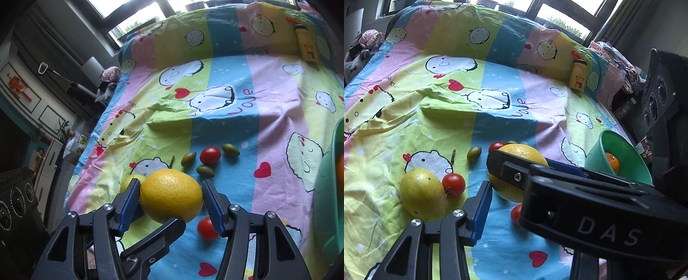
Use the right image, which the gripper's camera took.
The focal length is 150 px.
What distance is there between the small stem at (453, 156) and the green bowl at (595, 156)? 9.9 inches.
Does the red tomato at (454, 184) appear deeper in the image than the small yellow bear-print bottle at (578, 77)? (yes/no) No.
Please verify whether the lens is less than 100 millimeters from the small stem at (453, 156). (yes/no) No.
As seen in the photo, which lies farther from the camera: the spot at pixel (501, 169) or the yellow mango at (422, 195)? The yellow mango at (422, 195).
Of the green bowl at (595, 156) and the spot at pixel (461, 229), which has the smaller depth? The spot at pixel (461, 229).
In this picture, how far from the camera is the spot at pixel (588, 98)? 24.3 inches.
